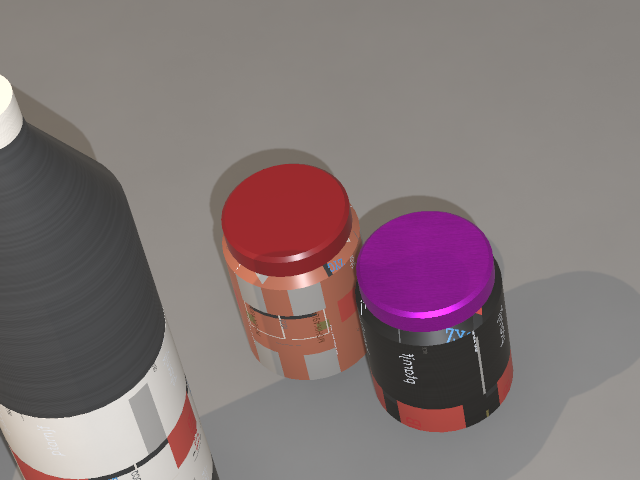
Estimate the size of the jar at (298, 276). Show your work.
Actual size ≈ 11.5 cm
Edge pixels: (276, 165), (319, 378)
Size in the image = √((319 − 276)² + (378 − 165)²) = 217 px
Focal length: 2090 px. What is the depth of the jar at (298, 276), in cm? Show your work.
Distance from the camera = focal length × actual size / size in the image = 2090 × 11.5 / 217 = 110.8 cm
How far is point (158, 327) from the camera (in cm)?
91.7
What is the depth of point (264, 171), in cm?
105.2
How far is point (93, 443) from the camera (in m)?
0.923
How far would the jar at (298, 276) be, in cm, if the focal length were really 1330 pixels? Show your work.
Distance from the camera = focal length × actual size / size in the image = 1330 × 11.5 / 217 = 70.5 cm
